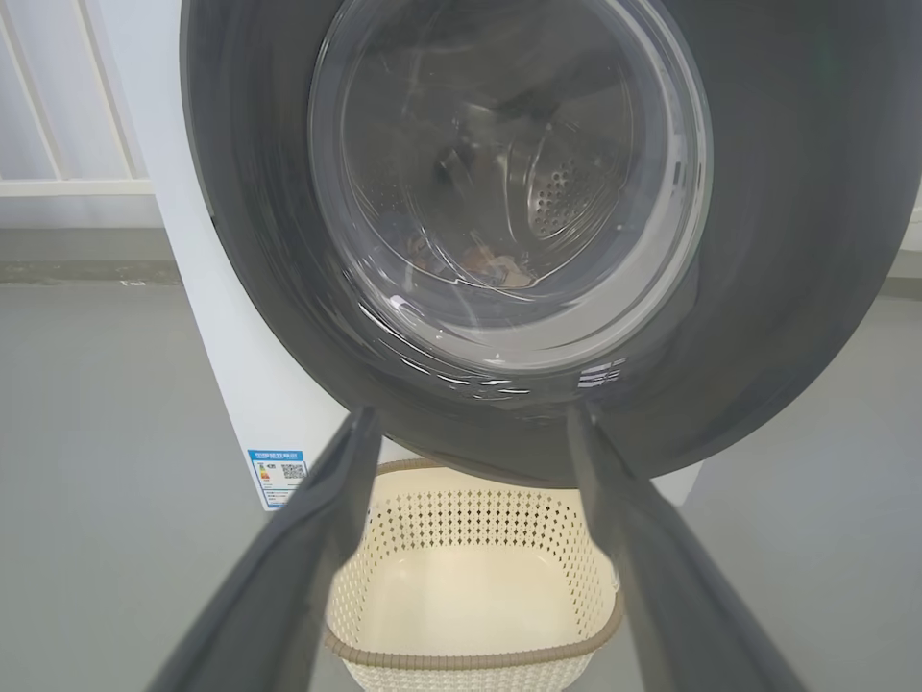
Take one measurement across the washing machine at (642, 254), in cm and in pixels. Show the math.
Actual size ≈ 52.8 cm
Edges: (175, 254), (894, 254)
Size in pixels = 894 − 175 = 719 px
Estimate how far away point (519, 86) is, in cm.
38.8
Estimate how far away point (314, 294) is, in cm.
41.4
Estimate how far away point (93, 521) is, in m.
0.593
